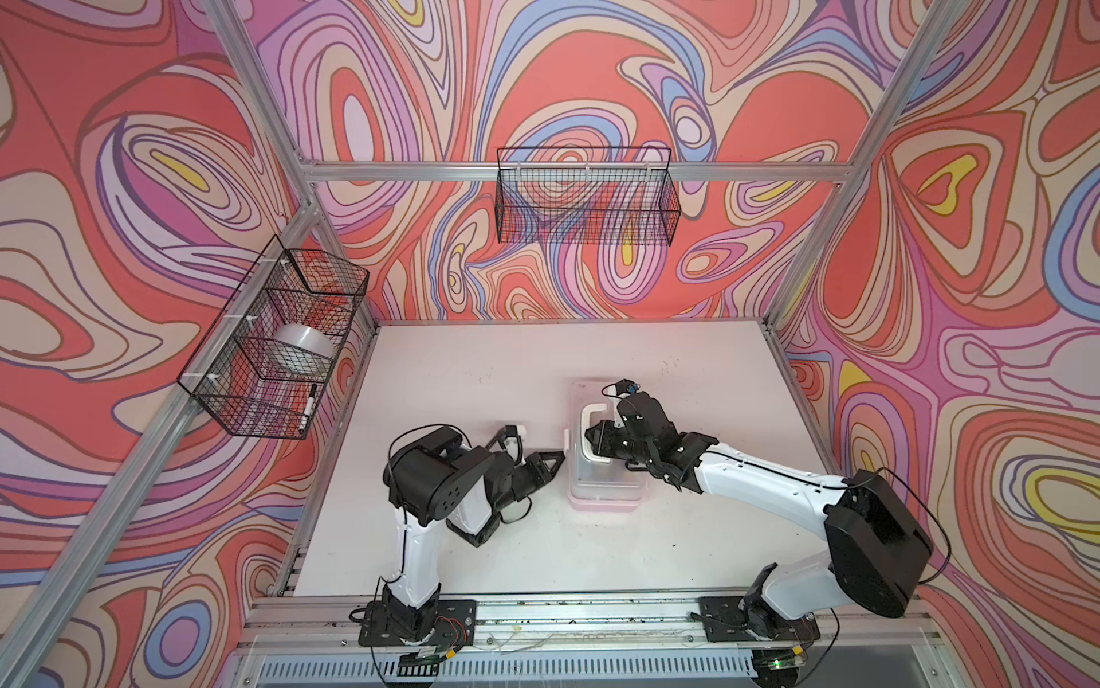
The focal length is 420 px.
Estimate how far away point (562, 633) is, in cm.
74.0
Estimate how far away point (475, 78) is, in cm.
81.6
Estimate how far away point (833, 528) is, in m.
0.44
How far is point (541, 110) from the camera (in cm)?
86.4
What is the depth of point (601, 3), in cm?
74.0
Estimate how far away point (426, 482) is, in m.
0.53
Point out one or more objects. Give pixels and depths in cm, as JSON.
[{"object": "aluminium base rail", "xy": [538, 637], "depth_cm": 73.6}, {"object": "grey duct tape roll", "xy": [310, 339], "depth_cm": 75.1}]
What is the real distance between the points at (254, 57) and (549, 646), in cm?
117.2
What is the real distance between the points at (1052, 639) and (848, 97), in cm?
94.2
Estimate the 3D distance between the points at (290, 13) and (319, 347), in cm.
57.8
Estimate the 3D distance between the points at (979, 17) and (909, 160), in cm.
21.0
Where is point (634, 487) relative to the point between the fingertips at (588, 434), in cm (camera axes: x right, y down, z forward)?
8.2, 8.9, -6.2
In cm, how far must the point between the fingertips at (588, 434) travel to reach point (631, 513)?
18.9
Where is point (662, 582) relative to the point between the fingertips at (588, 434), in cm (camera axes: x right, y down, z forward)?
13.4, 26.8, -6.6
